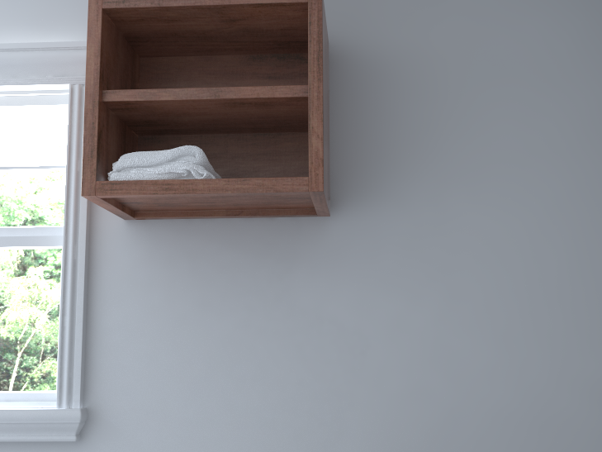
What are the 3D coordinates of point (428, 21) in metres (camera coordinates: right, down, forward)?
(0.41, -0.65, 2.35)

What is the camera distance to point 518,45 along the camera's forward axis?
7.59 ft

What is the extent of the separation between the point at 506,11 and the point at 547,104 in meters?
0.33

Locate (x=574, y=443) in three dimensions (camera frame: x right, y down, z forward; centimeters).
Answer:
(80, 64, 209)

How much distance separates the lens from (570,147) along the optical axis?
2.24 m

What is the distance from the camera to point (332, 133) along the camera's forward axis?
232 centimetres

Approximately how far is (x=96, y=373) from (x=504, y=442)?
1.25 metres

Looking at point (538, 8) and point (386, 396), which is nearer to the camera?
point (386, 396)

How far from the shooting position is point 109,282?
2299 millimetres

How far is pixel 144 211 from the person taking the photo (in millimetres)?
2288

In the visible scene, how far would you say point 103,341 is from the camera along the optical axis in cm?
227

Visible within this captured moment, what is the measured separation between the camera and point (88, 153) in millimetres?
1998

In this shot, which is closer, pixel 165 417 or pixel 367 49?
pixel 165 417

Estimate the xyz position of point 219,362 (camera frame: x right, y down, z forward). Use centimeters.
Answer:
(-25, 41, 223)

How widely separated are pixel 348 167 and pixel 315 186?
0.39m

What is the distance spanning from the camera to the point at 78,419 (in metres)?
2.19

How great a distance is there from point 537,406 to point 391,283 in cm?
56

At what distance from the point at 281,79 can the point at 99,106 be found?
60 cm

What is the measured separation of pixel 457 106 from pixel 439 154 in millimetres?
165

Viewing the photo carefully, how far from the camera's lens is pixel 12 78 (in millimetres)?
2404
